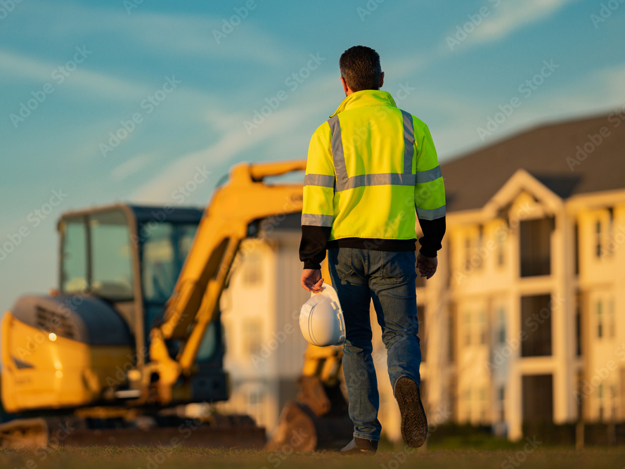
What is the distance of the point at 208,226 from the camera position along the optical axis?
27.3 meters

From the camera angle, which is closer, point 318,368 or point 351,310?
point 351,310

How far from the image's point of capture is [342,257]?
41.2ft

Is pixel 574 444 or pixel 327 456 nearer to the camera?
pixel 327 456

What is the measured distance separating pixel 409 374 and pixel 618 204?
54649 mm

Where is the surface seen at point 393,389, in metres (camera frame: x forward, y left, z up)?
(12.22, -0.48, -0.91)

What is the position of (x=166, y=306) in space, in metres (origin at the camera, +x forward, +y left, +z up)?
(27.64, 1.94, -0.96)

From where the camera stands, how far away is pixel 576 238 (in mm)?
69324

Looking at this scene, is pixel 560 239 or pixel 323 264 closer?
pixel 323 264

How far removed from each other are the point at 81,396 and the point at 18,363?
5.26ft

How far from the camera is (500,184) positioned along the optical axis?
7534 cm

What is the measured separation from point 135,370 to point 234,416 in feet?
7.43

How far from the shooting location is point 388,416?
7836 cm

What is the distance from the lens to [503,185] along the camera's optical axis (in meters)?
74.3

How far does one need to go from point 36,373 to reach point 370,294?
1601 cm

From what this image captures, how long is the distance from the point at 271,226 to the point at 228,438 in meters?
46.3

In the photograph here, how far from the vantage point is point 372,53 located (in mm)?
12873

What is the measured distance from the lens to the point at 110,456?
11.4 meters

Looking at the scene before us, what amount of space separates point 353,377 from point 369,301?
52cm

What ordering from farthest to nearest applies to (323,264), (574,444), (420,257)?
(574,444) → (323,264) → (420,257)

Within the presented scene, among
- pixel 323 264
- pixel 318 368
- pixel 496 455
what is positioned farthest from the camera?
pixel 318 368

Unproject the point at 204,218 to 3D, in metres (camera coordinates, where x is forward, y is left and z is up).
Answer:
(27.49, 1.43, 0.21)

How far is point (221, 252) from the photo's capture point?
27.2 m
